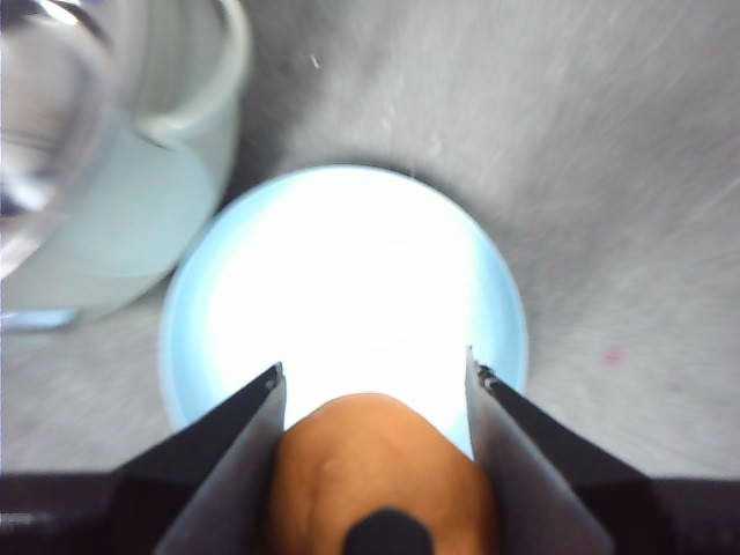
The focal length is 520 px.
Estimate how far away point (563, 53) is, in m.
0.310
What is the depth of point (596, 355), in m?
0.305
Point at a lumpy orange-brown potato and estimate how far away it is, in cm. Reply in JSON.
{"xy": [363, 456], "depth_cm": 8.7}
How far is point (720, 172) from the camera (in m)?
0.303
